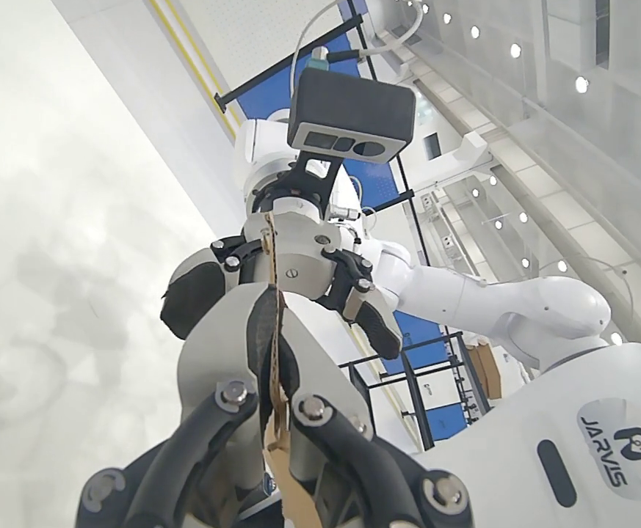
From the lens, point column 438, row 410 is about 3.91 metres away.
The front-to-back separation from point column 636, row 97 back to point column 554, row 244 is 1.31 metres.
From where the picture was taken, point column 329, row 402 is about 0.09 metres away.
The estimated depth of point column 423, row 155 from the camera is 6.16 metres.
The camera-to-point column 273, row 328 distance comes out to 0.12 metres.
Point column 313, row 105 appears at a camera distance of 0.19 metres.
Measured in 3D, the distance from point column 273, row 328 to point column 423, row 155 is 6.51 metres.
